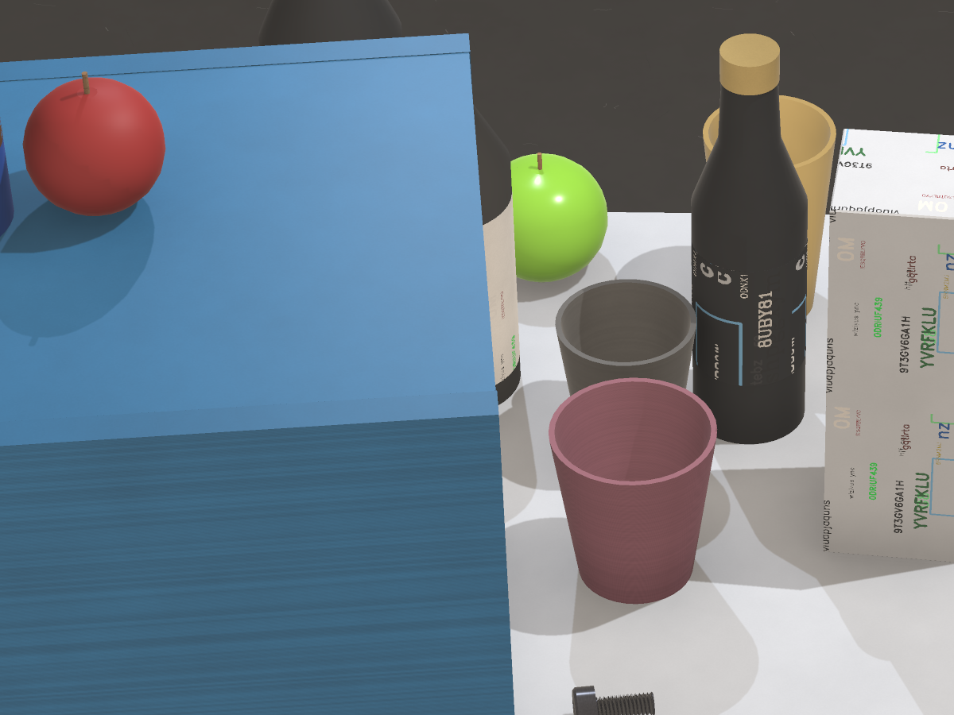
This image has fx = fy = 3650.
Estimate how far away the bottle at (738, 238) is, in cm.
185.6
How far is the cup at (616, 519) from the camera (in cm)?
185.8
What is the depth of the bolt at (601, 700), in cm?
180.2
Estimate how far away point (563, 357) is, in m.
1.896
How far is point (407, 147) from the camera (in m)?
1.629
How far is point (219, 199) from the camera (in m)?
1.604
